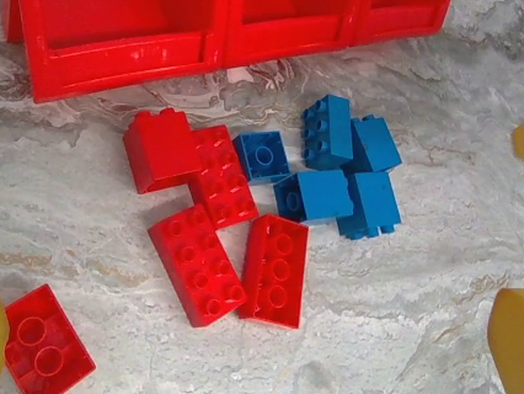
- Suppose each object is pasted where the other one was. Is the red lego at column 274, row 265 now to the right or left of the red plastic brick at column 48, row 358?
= left
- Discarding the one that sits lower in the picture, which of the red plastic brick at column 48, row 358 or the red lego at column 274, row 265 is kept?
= the red lego
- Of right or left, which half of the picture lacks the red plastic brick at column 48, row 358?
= right
